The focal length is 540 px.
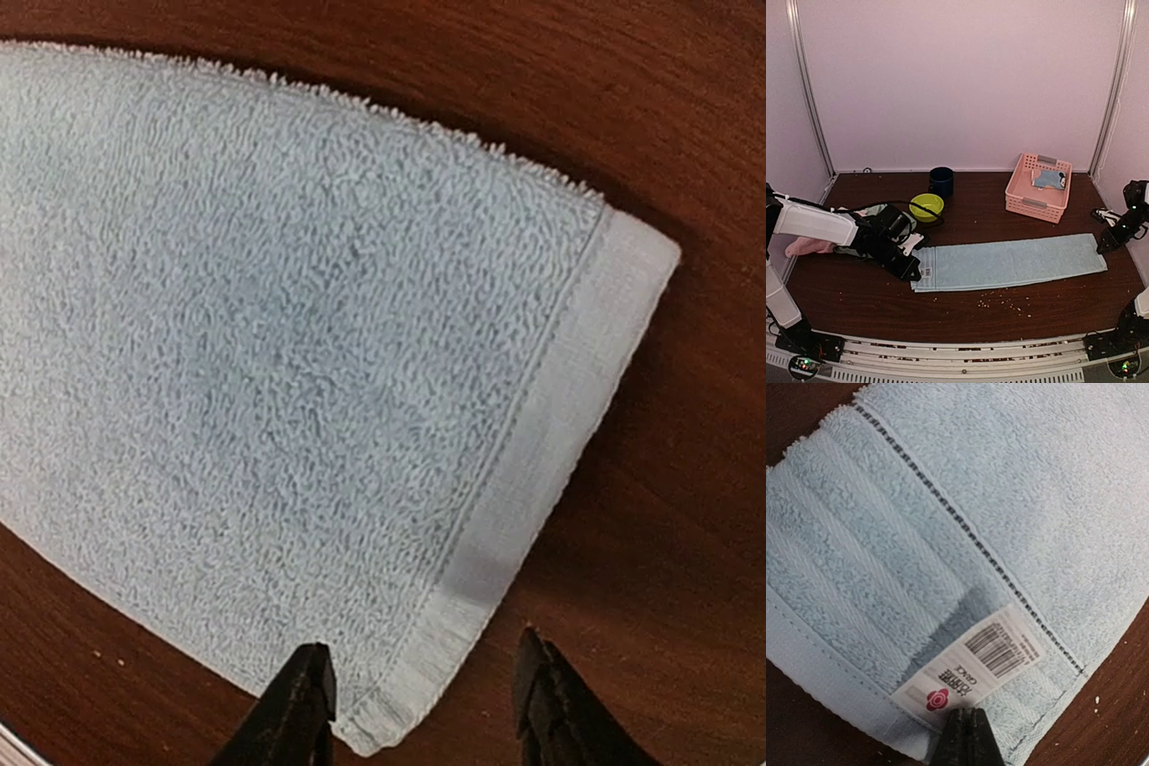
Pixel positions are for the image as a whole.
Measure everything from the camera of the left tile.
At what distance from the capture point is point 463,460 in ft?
0.376

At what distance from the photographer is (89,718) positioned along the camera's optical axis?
0.596 ft

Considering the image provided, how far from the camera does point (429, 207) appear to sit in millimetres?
107

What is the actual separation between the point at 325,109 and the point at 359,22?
0.022 m

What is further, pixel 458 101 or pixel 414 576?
pixel 414 576

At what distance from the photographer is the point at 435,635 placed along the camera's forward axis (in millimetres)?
126

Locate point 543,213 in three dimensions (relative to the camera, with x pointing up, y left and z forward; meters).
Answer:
(0.034, -0.032, 0.101)

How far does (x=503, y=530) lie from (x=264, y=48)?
125 millimetres

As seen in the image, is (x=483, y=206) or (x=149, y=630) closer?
(x=483, y=206)

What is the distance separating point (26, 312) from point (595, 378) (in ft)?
0.518

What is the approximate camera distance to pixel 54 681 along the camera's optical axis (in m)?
0.181

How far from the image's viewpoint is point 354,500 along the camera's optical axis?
12.4cm

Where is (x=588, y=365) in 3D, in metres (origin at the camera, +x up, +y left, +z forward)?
(0.004, -0.041, 0.104)

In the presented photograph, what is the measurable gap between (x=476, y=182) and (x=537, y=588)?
0.093 m

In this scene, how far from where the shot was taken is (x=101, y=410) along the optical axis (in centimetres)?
13.8

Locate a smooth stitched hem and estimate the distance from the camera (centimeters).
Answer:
(544, 463), 11.0 centimeters

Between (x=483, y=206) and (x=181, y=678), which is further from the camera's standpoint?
(x=181, y=678)

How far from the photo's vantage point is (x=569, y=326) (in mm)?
103
